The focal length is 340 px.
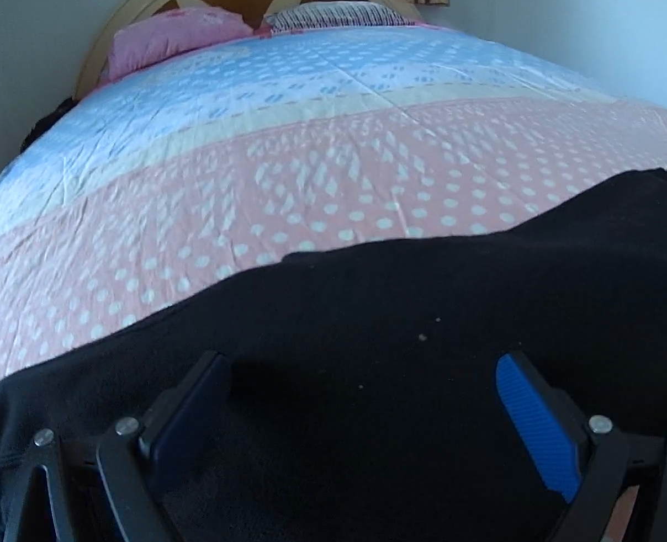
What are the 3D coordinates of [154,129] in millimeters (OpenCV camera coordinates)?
(-241, -183, 377)

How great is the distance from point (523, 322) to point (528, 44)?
2.185 metres

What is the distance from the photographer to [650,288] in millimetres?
110

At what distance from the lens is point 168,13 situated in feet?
3.043

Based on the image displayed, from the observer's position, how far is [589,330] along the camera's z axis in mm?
108

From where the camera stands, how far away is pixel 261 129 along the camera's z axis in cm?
32.1

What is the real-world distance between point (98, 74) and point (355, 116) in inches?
64.84

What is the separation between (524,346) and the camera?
11.2 centimetres

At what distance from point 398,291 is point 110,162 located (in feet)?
1.245

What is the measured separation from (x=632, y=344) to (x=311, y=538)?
14.3 cm

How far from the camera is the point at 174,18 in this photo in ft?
3.021

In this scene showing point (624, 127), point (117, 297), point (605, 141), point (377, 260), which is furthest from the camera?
point (624, 127)

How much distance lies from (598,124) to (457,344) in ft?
1.391

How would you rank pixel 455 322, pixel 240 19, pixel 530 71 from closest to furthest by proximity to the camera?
1. pixel 455 322
2. pixel 530 71
3. pixel 240 19

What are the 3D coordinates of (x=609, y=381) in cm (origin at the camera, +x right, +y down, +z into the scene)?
(10.5, 4.4, 9.3)

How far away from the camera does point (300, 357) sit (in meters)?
0.121

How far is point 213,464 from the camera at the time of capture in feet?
0.328

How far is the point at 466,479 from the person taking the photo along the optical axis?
0.088 meters

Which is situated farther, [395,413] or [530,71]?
[530,71]

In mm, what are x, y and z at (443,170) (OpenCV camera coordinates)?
(83, -77, 241)

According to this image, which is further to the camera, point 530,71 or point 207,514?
point 530,71

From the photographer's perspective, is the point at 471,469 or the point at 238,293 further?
the point at 238,293
